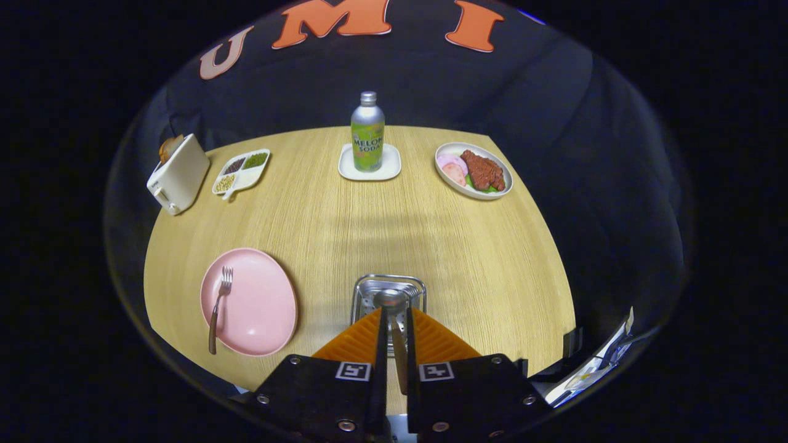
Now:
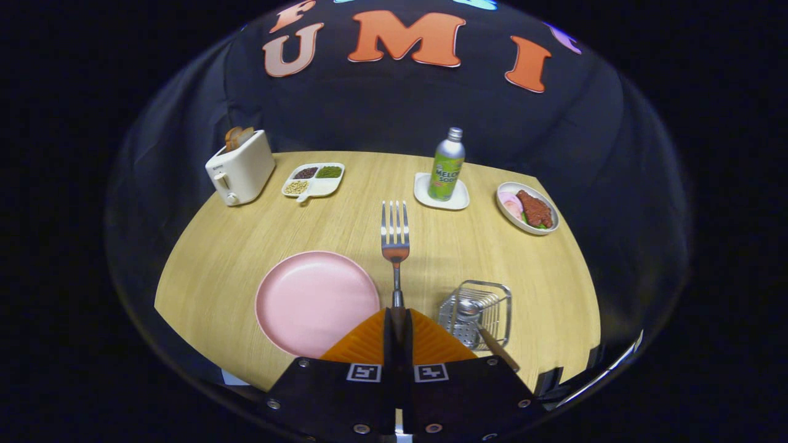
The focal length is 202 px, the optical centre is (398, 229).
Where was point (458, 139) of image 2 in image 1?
[372, 103]
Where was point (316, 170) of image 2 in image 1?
[244, 160]
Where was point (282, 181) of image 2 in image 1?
[213, 180]
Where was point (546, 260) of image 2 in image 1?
[498, 230]
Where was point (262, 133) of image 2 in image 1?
[191, 137]
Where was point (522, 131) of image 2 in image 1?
[468, 89]
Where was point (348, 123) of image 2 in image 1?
[277, 105]
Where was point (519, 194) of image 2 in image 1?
[464, 155]
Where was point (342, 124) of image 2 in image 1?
[272, 107]
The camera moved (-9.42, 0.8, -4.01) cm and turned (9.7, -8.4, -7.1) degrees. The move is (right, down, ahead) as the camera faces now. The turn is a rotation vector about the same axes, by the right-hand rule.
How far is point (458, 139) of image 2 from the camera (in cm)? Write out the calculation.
Match in image 1: (372, 103)
Lens distortion: too large to triangulate
Estimated depth ≈ 35.6 cm
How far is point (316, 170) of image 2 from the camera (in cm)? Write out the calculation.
Match in image 1: (244, 160)
Lens distortion: too large to triangulate
Estimated depth ≈ 54.6 cm
